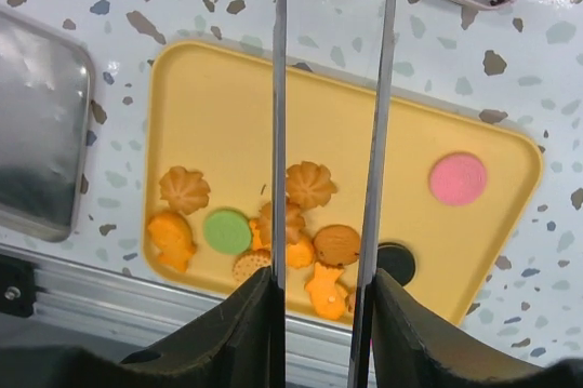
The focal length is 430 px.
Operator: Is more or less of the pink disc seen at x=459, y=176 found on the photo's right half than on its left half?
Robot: more
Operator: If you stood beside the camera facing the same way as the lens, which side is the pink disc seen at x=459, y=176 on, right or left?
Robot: right
